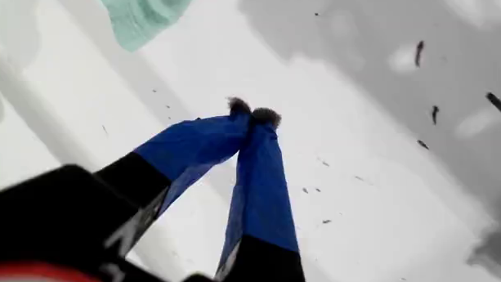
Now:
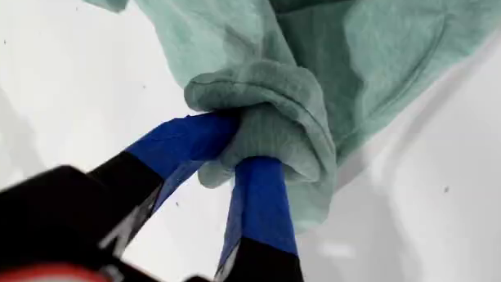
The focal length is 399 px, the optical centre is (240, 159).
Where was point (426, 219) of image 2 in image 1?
out of view
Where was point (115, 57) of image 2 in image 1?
out of view
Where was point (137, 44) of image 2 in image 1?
out of view
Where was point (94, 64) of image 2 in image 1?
out of view
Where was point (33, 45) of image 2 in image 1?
out of view
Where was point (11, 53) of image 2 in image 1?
out of view
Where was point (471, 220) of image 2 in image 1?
out of view
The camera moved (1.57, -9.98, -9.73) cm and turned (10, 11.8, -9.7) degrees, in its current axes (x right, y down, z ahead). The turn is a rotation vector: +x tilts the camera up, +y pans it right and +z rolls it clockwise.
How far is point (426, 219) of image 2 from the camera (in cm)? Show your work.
Match in image 1: out of view, so can't triangulate
Estimated depth ~ 22.8 cm
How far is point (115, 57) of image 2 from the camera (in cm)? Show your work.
Match in image 1: out of view, so can't triangulate
Estimated depth ~ 30.9 cm
